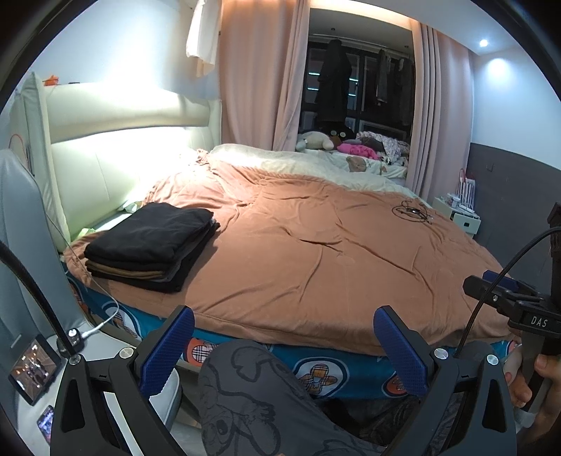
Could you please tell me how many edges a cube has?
A cube has twelve edges.
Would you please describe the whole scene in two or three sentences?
A wide bed with a brownish-orange cover fills the middle of the room, with a stack of dark folded fabric on its left side. Behind it, long pinkish curtains frame an area where dark clothes are hanging. Gripper jaws with blue tips reach in from the bottom, and a hand holds a black device at the right edge.
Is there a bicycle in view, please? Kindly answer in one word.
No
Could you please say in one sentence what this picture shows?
The picture shows a bedroom with a large bed, seen past the blue-tipped jaws of a gripper.
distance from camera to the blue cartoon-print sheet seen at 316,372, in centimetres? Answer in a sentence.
From the look of it, the blue cartoon-print sheet seen at 316,372 is 43.7 centimetres from the camera.
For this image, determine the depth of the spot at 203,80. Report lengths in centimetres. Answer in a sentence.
The picture puts the spot at 203,80 at a depth of 137.0 centimetres.
